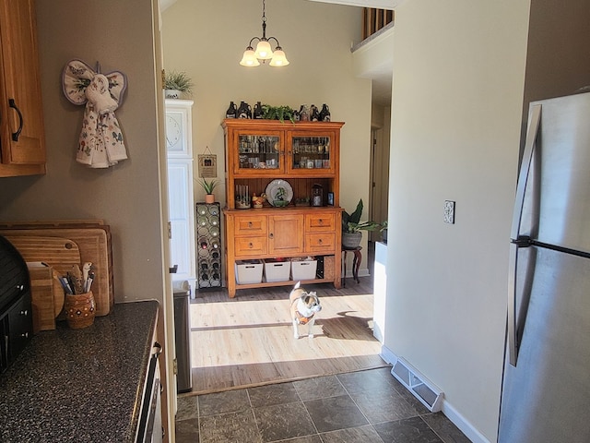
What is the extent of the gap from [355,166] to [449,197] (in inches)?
118

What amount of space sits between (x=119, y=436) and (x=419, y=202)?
2.07m

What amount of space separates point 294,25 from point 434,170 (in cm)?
320

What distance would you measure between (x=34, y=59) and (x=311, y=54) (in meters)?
3.90

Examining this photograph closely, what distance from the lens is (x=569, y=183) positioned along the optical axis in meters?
1.32

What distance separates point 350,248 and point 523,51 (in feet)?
10.9

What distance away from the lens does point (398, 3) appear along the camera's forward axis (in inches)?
102

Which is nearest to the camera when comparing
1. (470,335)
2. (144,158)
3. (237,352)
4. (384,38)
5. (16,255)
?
(16,255)

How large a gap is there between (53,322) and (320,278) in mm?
3616

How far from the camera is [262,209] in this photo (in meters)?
4.50

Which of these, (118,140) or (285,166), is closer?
(118,140)

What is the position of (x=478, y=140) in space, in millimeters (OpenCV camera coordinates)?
(887, -389, 1983)

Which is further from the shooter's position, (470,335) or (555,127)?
(470,335)

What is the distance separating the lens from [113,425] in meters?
0.87

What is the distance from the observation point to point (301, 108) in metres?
4.65

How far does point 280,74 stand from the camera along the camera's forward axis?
4.76 metres

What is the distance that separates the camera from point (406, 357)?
2711mm

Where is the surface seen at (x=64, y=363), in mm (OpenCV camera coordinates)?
(-631, 387, 1124)

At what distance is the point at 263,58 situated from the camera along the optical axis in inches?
140

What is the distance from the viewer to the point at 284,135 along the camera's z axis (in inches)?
178

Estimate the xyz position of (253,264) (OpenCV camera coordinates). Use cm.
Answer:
(-45, 47, 452)

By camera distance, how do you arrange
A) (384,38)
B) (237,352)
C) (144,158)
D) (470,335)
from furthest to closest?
(384,38)
(237,352)
(470,335)
(144,158)

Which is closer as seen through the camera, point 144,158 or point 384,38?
point 144,158
